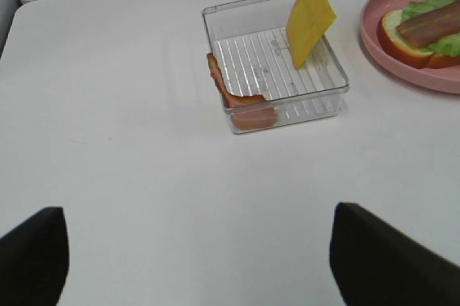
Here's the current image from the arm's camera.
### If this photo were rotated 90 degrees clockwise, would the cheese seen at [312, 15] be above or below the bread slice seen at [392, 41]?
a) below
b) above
b)

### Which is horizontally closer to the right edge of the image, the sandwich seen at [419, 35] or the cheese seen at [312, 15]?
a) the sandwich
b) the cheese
a)

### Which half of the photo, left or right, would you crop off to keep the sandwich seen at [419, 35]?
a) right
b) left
b)

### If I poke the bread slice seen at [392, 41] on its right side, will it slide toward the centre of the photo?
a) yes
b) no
a)

